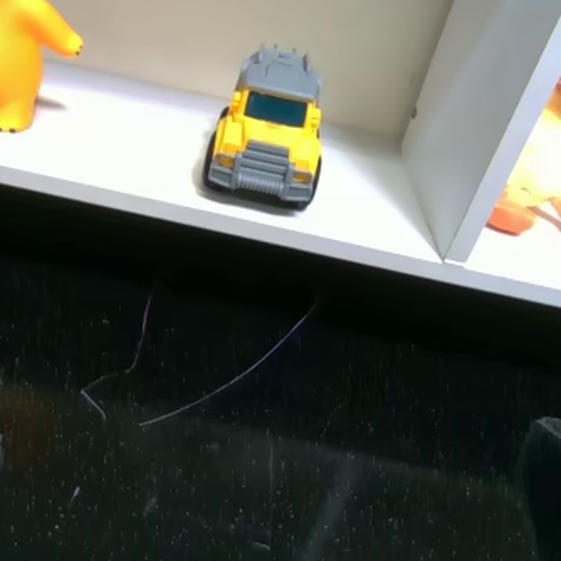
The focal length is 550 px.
If the truck rolls and bumps the fuzzy yellow plush duck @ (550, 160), does the fuzzy yellow plush duck get pushed left or right as the camera sees it?
(A) right
(B) left
A
If you number the objects in this photo along a horizontal line so that the fuzzy yellow plush duck gets a larger number than the truck, do you start counting from the right or left?
(A) right
(B) left
B
